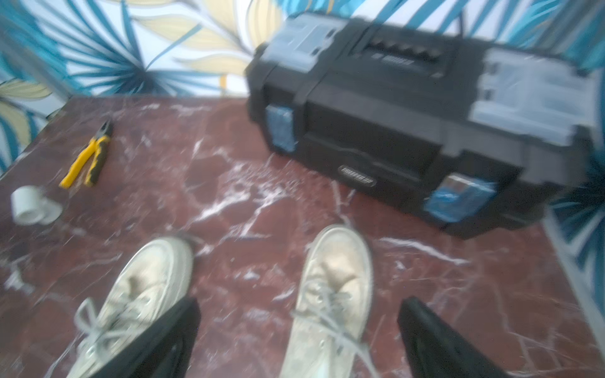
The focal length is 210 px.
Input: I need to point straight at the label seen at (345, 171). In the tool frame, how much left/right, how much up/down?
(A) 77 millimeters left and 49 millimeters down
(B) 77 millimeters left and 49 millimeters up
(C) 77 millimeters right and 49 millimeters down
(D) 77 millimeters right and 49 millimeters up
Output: C
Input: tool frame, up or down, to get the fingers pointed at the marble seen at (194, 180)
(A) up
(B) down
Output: B
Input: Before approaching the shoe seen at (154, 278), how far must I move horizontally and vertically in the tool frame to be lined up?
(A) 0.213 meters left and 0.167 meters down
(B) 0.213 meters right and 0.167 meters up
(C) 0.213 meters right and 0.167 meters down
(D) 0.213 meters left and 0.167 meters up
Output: A
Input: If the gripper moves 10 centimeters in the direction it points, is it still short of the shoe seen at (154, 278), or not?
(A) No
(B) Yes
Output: B
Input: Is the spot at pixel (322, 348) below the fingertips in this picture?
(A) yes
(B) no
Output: A
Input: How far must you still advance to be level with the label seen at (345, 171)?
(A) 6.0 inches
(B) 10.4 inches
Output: B
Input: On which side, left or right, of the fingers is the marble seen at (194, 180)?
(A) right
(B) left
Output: B
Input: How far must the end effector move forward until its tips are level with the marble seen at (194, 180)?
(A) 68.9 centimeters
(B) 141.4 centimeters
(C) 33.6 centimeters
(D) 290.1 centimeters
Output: C
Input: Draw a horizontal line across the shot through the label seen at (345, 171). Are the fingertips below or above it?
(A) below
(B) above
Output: A
